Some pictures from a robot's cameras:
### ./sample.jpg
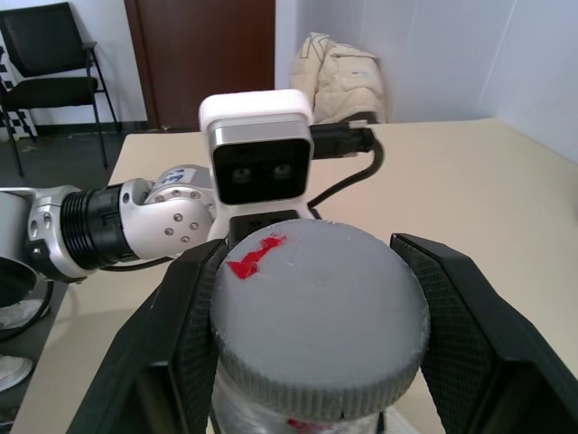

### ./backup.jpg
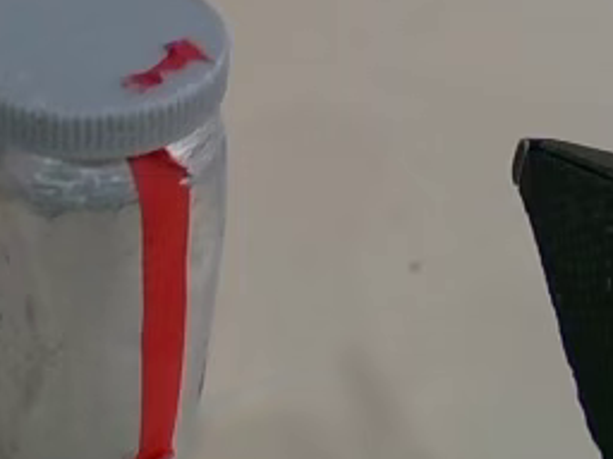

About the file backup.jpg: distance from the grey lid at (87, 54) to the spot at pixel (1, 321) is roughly 0.054m
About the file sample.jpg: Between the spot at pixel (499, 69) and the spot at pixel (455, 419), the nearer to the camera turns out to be the spot at pixel (455, 419).
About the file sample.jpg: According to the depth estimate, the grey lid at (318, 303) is 0.078m from the camera.
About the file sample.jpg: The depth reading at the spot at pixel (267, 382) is 0.067m.
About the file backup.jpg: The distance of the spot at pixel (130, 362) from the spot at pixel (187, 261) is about 0.024m.
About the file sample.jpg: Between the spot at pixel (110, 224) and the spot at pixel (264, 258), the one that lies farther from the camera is the spot at pixel (110, 224).
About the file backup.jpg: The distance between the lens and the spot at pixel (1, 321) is 0.165m.
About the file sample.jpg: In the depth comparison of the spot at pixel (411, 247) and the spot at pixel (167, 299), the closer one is the spot at pixel (167, 299).
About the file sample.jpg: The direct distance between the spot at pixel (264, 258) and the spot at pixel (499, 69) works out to 0.905m.
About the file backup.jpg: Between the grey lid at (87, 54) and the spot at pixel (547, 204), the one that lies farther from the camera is the grey lid at (87, 54).
